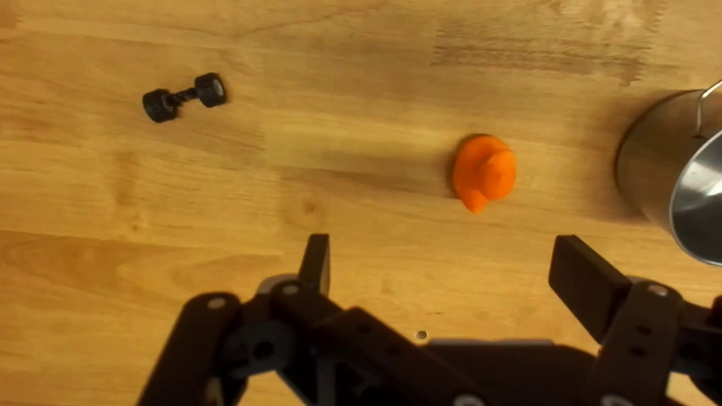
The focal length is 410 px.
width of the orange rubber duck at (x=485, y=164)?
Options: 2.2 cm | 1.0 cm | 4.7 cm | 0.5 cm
4.7 cm
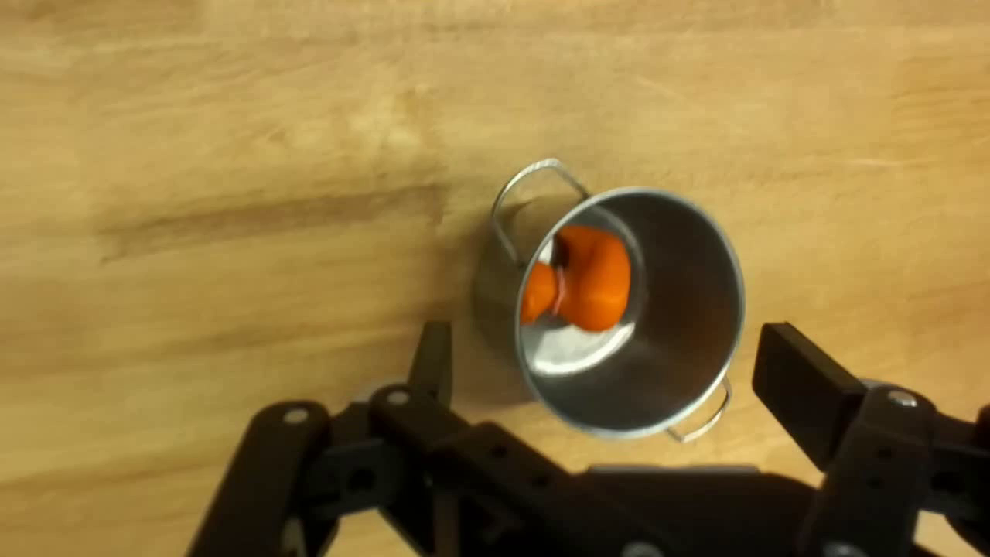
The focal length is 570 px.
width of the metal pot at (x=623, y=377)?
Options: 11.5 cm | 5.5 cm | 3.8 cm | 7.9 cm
11.5 cm
